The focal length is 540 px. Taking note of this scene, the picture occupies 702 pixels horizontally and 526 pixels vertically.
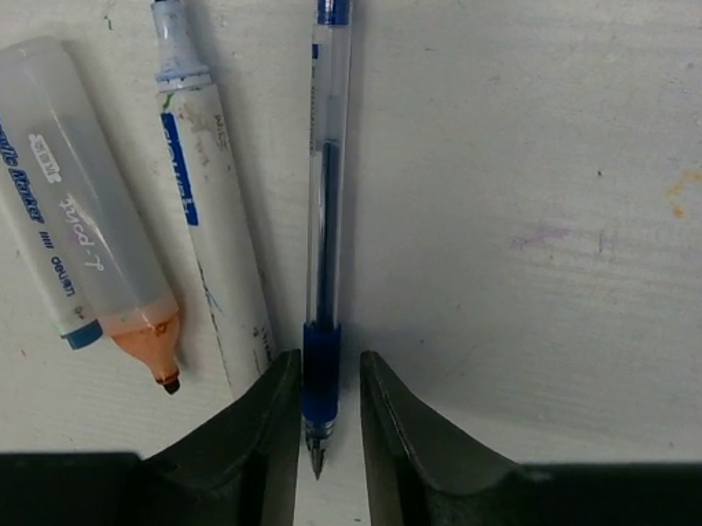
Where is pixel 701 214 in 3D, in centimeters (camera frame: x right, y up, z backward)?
(8.0, 1.1, -12.5)

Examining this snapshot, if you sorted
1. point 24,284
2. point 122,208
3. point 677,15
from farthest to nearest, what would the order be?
point 24,284 → point 122,208 → point 677,15

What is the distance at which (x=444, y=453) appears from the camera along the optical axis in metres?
0.077

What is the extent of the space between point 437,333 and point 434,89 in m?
0.063

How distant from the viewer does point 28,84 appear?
128mm

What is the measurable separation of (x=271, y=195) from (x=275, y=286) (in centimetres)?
2.6

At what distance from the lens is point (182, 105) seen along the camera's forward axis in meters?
0.124

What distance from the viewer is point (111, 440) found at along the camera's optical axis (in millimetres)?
185

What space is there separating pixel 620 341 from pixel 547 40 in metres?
0.077

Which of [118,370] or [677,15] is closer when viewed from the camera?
[677,15]

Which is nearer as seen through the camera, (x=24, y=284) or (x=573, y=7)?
(x=573, y=7)

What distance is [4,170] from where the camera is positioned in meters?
0.141

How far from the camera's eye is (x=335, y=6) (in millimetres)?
115

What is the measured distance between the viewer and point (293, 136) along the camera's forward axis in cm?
13.4

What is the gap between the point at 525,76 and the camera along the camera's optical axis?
12.0cm

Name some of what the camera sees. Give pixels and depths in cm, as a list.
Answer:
- orange-tipped marker (76, 228): 13.9 cm
- uncapped blue gel pen (326, 194): 13.2 cm
- black-tipped white marker (209, 228): 13.5 cm

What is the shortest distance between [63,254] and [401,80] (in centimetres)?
10.6

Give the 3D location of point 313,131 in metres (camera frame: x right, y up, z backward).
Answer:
(-0.009, 0.031, -0.128)
